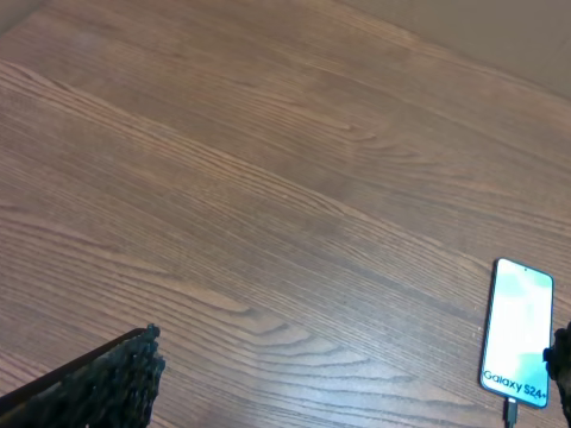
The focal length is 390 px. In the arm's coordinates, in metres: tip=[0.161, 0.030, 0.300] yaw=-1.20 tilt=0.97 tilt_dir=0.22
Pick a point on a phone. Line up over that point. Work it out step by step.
Phone: pixel (519, 322)
Going straight down, the gripper lands at: (272, 403)
Offset right in the image: about 0.271 m
Offset up in the image: about 0.087 m
Image right, in the arm's axes = (cos(yaw), sin(yaw)) = (cos(-1.20), sin(-1.20)) = (0.362, -0.932)
Image up, in the arm's axes = (-sin(yaw), cos(yaw)) = (0.932, 0.362)
Move = offset right * image right + offset up * image up = 0.271 * (0.362, -0.932) + 0.087 * (0.932, 0.362) = (0.179, -0.221) m
Goal = tip + move = (0.161, 0.030) + (0.179, -0.221) = (0.340, -0.191) m
Length of the move = sqrt(0.179^2 + (-0.221)^2) = 0.284 m
Lined up to begin with (within 0.02 m)? 0.284 >= 0.02, so no
